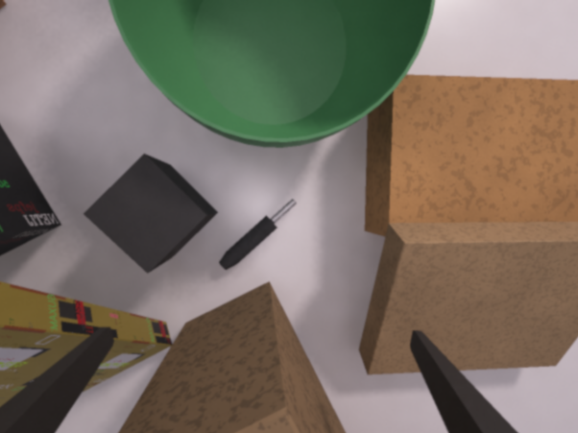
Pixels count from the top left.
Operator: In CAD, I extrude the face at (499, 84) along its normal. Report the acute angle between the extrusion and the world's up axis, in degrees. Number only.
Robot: 0
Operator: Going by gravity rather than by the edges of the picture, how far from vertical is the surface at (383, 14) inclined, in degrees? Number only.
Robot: 24
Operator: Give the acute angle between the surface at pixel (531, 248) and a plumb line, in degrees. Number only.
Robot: 66
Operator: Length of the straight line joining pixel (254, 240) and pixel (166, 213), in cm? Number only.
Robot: 5.2
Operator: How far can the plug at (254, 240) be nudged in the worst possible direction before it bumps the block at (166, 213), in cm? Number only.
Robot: 1.9
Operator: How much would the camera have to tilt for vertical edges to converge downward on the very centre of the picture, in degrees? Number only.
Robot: 6
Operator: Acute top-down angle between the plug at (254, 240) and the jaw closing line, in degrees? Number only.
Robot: 42
